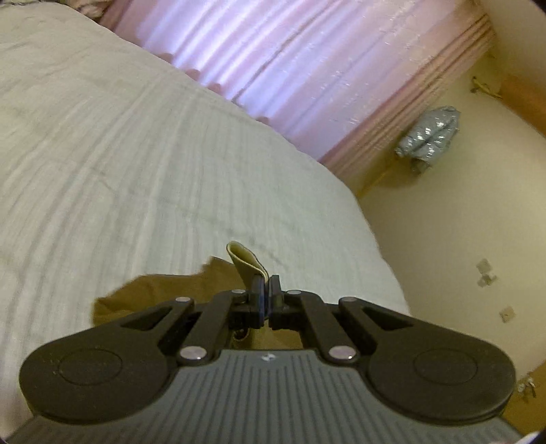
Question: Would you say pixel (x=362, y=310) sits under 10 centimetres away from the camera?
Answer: Yes

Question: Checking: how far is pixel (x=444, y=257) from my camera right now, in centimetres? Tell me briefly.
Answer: Looking through the camera, pixel (x=444, y=257) is about 158.2 centimetres away.

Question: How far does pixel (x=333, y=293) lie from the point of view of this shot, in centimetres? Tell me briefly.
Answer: Pixel (x=333, y=293) appears at a camera distance of 54.5 centimetres.

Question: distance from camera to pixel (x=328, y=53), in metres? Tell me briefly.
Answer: The depth of pixel (x=328, y=53) is 1.284 metres.

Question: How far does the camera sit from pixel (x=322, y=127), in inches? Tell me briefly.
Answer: Seen from the camera, pixel (x=322, y=127) lies at a depth of 65.2 inches.

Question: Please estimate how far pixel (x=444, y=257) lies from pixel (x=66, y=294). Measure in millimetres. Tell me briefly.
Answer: Measured in 3D, the distance from pixel (x=444, y=257) to pixel (x=66, y=294) is 2067 millimetres.

